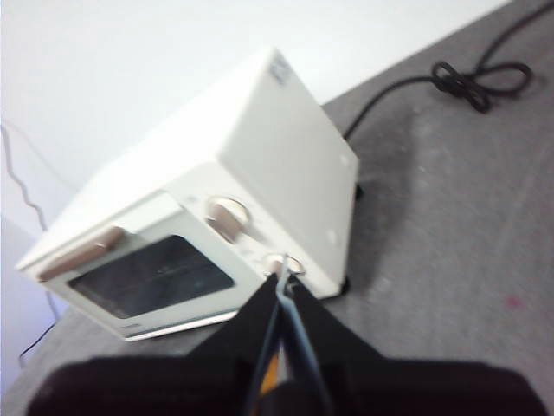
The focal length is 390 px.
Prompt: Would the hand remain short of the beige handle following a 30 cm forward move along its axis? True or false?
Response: False.

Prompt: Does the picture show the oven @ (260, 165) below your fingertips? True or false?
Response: False.

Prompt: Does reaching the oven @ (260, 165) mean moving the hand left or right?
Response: Left.

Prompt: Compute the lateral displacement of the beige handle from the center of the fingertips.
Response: Left by 19.0 cm.

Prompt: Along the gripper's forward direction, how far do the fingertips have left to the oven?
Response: 20.1 cm.

